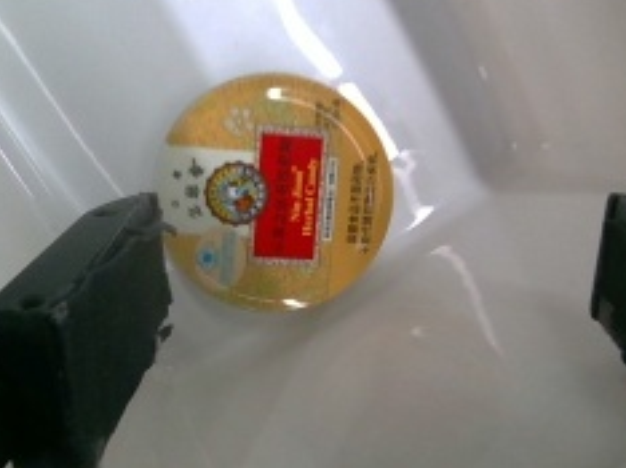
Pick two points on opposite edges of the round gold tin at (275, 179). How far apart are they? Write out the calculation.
Actual size ≈ 6.8 cm
Opposite edges: (275, 76), (275, 308)
Apparent size = 308 - 76 = 232 px
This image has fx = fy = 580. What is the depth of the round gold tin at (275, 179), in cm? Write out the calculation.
Depth = focal length * actual size / apparent size = 580 * 6.8 / 232 = 17.0 cm
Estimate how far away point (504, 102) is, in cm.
20.4
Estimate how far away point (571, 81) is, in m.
0.196
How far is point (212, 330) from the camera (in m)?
0.191
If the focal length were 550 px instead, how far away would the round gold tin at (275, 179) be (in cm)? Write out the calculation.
Depth = focal length * actual size / apparent size = 550 * 6.8 / 232 = 16.1 cm
